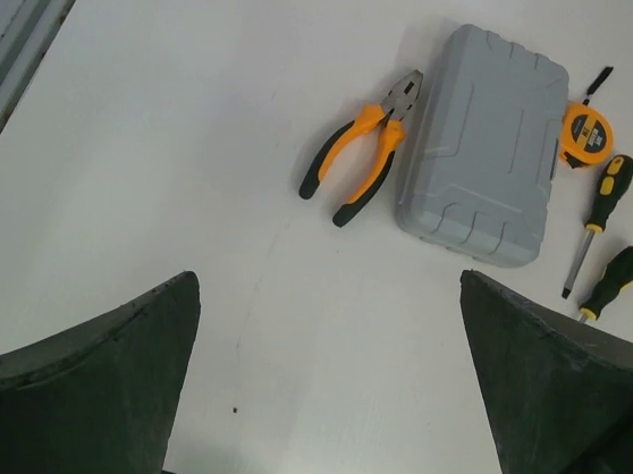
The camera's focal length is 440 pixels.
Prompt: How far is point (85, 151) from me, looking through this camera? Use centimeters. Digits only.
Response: 35

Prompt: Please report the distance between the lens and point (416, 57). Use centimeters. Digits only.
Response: 42

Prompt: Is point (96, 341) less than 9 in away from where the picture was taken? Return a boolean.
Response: True

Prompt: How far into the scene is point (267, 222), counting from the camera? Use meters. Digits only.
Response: 0.36

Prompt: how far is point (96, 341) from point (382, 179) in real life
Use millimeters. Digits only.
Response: 307

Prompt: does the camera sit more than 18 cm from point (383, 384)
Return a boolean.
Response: True

